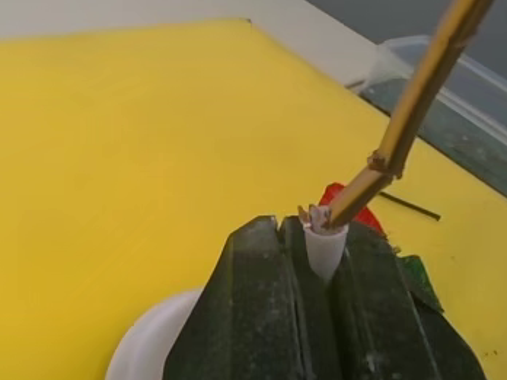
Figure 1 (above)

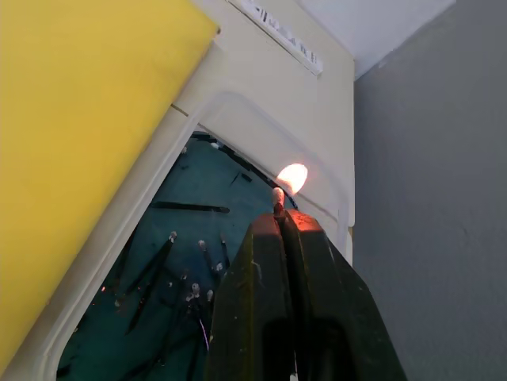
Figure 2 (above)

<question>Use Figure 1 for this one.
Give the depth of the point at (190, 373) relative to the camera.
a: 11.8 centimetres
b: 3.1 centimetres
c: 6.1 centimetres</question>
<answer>c</answer>
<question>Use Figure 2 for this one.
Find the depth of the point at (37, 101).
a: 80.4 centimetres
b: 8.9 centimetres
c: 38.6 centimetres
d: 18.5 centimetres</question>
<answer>d</answer>
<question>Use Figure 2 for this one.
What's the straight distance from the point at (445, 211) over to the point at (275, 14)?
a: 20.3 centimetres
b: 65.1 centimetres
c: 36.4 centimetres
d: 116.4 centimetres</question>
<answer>c</answer>
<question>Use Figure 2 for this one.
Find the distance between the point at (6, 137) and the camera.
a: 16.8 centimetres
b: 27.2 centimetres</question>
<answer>a</answer>
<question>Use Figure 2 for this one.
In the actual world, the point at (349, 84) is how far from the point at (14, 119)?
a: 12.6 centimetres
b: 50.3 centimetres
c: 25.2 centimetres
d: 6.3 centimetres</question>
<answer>b</answer>
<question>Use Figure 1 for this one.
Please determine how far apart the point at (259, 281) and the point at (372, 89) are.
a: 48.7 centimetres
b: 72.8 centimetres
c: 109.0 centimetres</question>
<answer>a</answer>
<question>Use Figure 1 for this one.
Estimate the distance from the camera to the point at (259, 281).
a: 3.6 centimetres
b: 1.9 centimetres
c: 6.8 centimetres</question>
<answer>c</answer>
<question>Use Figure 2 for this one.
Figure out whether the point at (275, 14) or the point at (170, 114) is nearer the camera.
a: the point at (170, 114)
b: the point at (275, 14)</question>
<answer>a</answer>
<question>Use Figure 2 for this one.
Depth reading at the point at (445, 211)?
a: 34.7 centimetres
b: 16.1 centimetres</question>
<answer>a</answer>
